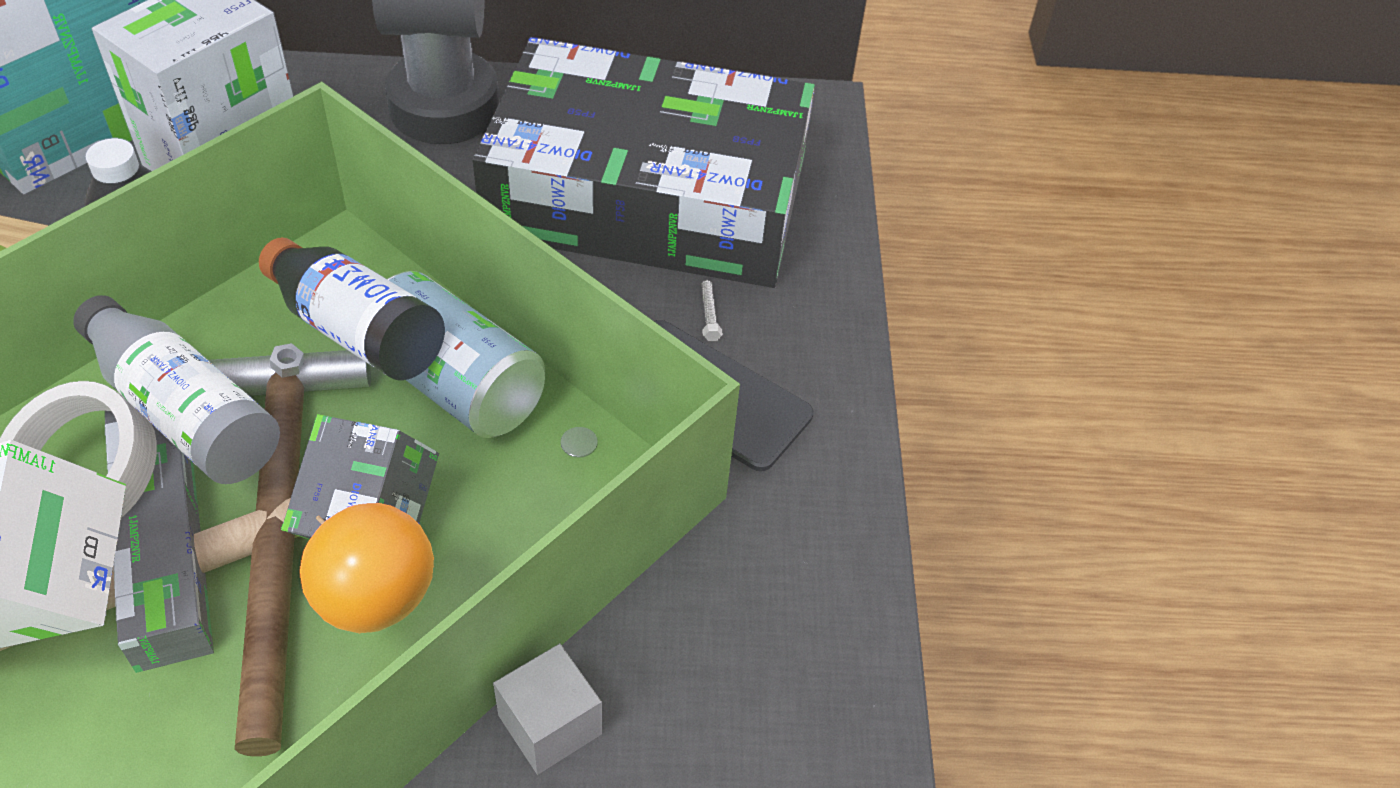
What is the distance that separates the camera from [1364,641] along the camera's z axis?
1.516 m

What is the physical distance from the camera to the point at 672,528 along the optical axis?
814mm

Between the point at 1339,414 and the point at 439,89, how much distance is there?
131.2 centimetres

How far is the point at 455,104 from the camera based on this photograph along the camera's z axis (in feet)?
3.432

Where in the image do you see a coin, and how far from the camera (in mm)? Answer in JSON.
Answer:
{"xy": [579, 442], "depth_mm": 874}

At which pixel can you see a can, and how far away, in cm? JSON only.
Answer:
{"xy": [476, 364], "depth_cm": 81.9}

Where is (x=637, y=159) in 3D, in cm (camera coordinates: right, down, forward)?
(-4.6, -17.4, 95.0)

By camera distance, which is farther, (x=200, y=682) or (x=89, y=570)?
(x=200, y=682)

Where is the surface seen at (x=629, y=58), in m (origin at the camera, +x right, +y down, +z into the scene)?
(-0.056, -0.268, 1.026)

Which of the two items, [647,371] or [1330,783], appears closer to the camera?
[647,371]

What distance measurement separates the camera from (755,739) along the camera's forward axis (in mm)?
751

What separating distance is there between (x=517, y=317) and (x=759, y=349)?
17.8cm

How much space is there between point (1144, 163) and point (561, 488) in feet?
4.934

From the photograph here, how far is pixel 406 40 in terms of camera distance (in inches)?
40.00

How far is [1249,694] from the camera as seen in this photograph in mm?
1464

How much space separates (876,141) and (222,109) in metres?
1.317

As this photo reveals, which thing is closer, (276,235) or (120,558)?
(120,558)

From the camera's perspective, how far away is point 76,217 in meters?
0.823

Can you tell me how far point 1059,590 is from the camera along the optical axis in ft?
5.047
